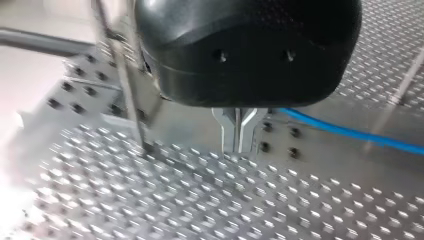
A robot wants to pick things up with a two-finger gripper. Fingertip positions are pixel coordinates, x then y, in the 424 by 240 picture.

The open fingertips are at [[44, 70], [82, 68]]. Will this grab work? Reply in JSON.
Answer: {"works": false, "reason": "misses"}

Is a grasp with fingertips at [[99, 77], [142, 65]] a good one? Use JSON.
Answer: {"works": true}

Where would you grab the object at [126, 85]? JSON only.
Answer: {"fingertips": [[104, 72], [138, 64]]}

